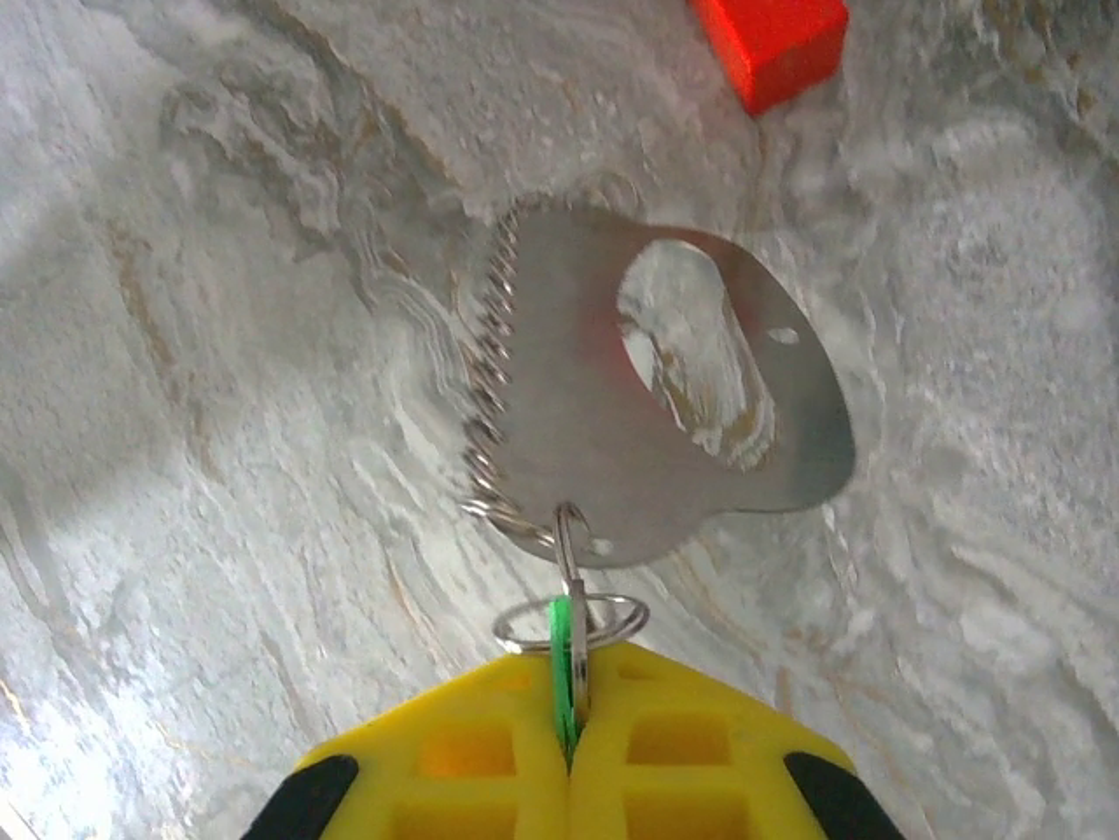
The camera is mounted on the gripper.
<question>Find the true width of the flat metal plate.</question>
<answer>4.2 inches</answer>
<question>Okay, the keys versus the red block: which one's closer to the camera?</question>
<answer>the keys</answer>
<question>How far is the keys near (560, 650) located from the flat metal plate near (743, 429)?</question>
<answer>5.7 inches</answer>
